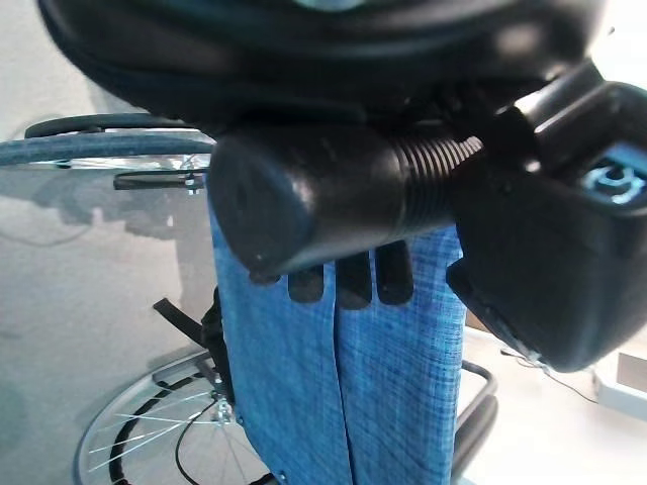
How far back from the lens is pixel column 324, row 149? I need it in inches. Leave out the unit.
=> 2.4
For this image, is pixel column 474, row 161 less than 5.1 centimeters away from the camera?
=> No
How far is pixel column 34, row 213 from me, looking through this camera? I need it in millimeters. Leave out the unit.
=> 591
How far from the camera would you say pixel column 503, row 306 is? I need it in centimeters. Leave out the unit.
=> 6.9
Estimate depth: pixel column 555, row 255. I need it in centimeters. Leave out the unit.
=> 5.6
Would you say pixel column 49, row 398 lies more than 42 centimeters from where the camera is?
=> Yes
